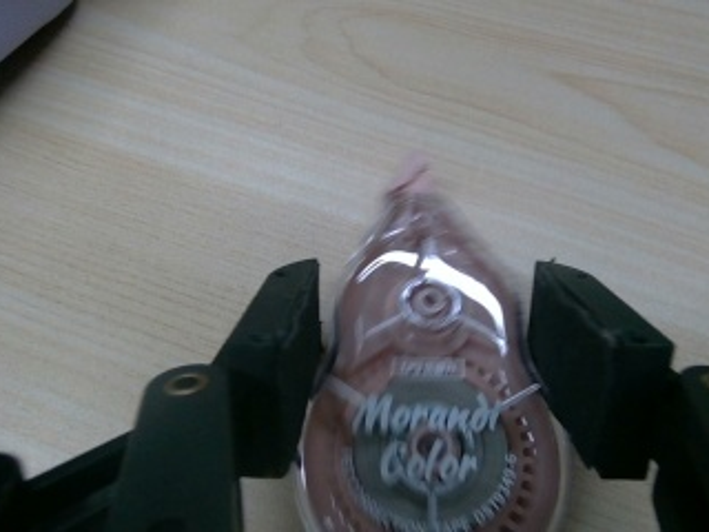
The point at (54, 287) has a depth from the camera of 5 in.
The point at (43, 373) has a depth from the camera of 5 in.
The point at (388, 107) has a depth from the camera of 6 in.
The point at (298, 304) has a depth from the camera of 3 in.
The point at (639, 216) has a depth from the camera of 5 in.
